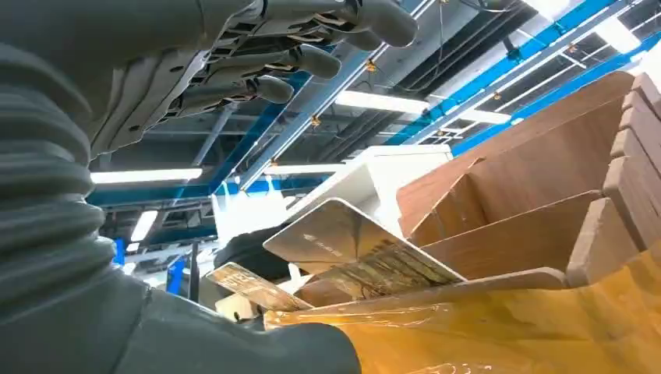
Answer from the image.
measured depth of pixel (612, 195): 8 centimetres
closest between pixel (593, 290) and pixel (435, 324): Pixel (593, 290)
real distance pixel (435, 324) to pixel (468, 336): 1 centimetre
